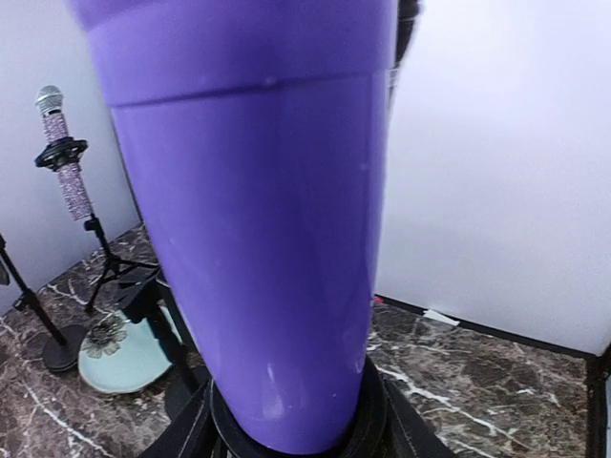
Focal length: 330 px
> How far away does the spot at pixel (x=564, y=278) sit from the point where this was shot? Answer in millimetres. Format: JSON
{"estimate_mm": 368}
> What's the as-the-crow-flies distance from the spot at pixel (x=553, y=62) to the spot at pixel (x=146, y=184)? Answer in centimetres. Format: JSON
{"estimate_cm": 43.9}
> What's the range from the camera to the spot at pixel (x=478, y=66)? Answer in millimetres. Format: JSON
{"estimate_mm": 326}
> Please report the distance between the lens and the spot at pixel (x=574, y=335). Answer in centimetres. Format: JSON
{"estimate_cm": 39.1}
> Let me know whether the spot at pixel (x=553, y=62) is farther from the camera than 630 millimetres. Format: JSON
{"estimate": false}
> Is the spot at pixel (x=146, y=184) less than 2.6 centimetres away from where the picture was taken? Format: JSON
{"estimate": false}
